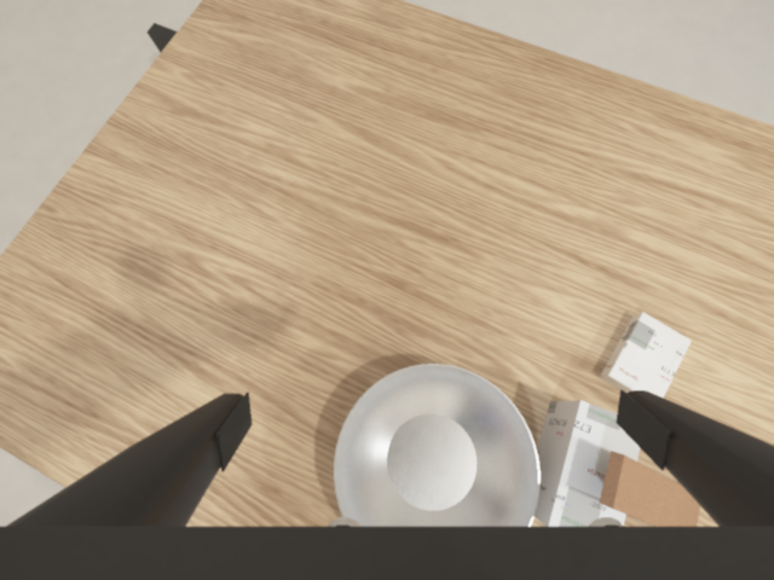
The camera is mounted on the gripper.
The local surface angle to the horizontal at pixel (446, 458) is 0°.
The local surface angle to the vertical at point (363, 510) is 44°.
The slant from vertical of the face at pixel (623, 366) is 89°.
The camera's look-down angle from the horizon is 74°.
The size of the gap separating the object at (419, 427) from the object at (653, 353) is 115 mm.
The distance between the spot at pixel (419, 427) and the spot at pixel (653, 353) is 256 mm.
